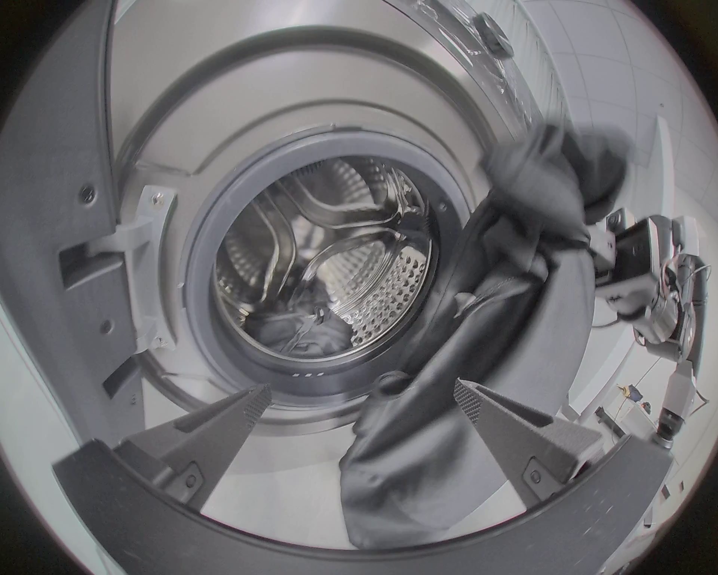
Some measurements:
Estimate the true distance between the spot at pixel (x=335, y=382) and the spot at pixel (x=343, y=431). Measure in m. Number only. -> 0.137
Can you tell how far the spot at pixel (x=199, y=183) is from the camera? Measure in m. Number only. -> 0.089
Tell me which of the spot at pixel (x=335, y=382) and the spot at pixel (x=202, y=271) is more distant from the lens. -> spot at pixel (x=335, y=382)
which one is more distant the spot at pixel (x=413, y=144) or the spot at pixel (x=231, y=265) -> spot at pixel (x=231, y=265)
